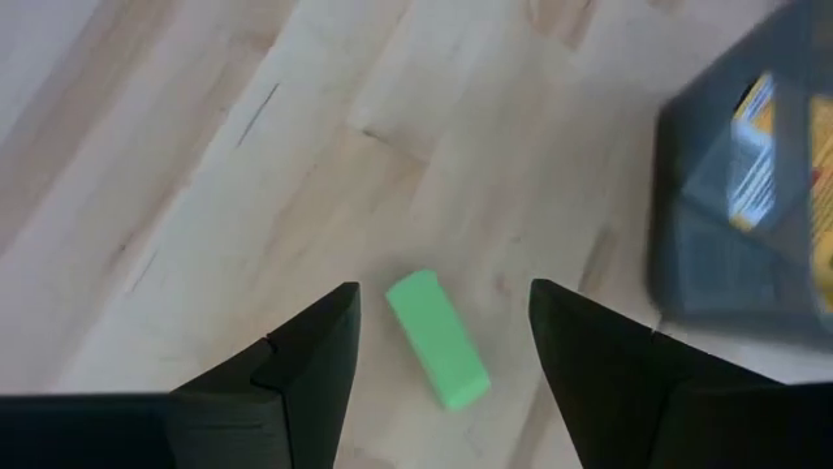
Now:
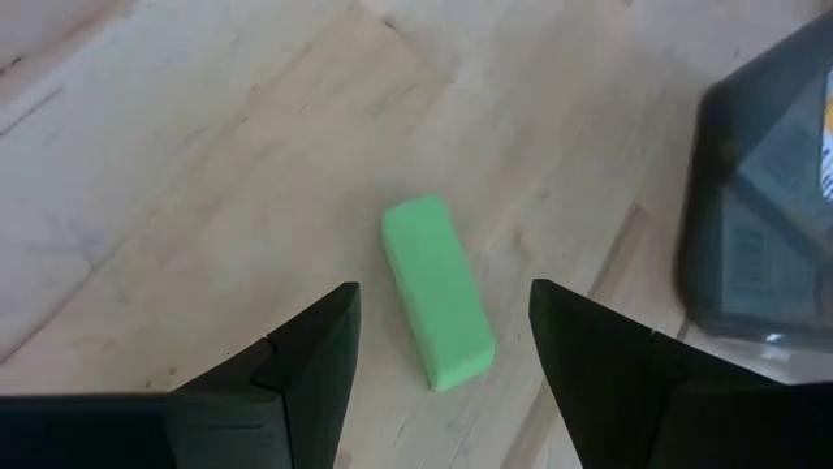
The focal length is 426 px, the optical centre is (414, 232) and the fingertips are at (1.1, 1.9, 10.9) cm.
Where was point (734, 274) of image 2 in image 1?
[696, 276]
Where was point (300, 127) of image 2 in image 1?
[317, 233]
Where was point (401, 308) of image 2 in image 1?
[413, 353]
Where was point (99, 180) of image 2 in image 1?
[194, 304]
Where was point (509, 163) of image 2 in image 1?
[484, 221]
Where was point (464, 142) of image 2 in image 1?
[444, 213]
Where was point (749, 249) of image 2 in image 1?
[707, 252]
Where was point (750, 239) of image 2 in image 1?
[707, 243]
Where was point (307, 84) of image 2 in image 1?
[317, 198]
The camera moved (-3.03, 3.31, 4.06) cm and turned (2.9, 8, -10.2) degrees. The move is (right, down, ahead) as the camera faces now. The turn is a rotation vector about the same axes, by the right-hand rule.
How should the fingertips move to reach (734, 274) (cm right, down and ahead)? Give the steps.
In image 1: (696, 276)
Lens distortion: small
Corrected for the turn = (696, 276) rotated by (-2.9, -8, 10.2) degrees = (607, 335)
Parallax in x = 607 - 734 = -127 px
Pixels from centre = 607 - 414 = 193 px
Depth = (focal length × move right - pixels from centre × move ahead) / parallax = (426 × (-3.03) - 193 × 4.06) / (-127) = (-1290.78 - 783.58) / (-127) = -2074.36 / (-127) = 16.3 cm
Right of the camera ≈ 12.4 cm
Down from the camera ≈ 1.6 cm
Offset = (right, down, depth) - fingertips = (12.4, 1.6, 16.3) - (1.1, 1.9, 10.9) = (11.3, -0.3, 5.4) cm
Between the fingers? no
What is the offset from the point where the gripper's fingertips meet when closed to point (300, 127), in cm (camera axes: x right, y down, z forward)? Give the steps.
In image 1: (317, 233)
Lens distortion: small
Corrected for the turn = (317, 233) rotated by (-2.9, -8, 10.2) degrees = (252, 232)
Parallax in y = 232 - 127 = 105 px
Pixels from centre = 232 - 232 = 0 px
Depth = (focal length × move down - pixels from centre × move ahead) / parallax = (426 × 3.31 - 0 × 4.06) / 105 = (1410.06 - 0) / 105 = 1410.06 / 105 = 13.4 cm
Right of the camera = (x - centre x) × depth / focal length = (300 - 414) × 13.4 / 426 = -3.6 cm
Down from the camera = (y - centre y) × depth / focal length = (127 - 232) × 13.4 / 426 = -3.3 cm
Offset = (right, down, depth) - fingertips = (-3.6, -3.3, 13.4) - (1.1, 1.9, 10.9) = (-4.7, -5.2, 2.5) cm
Between the fingers? no
